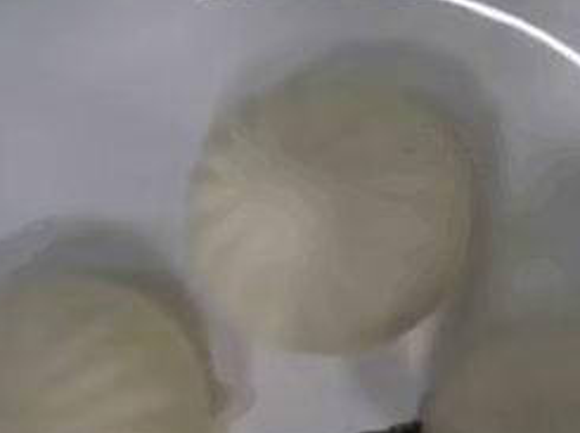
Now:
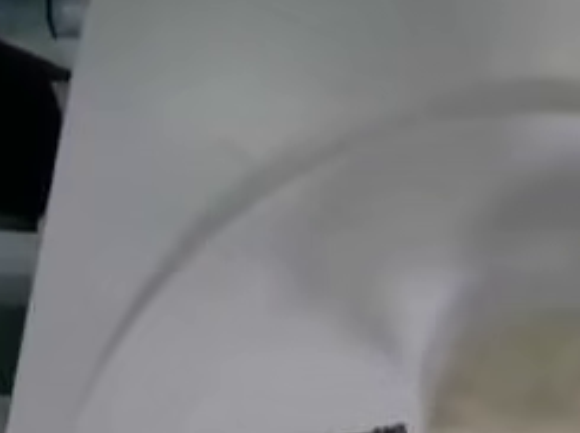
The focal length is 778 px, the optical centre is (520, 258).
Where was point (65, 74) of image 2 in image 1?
out of view
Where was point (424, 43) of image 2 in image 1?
out of view
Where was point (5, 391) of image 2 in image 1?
out of view
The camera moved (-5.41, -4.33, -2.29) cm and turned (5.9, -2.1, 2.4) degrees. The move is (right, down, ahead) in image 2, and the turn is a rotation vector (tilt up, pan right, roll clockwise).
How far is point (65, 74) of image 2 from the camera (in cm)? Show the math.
In image 1: out of view, so can't triangulate
Depth by eye: about 79.2 cm
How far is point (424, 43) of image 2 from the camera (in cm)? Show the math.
In image 1: out of view, so can't triangulate
Depth by eye: about 29.8 cm
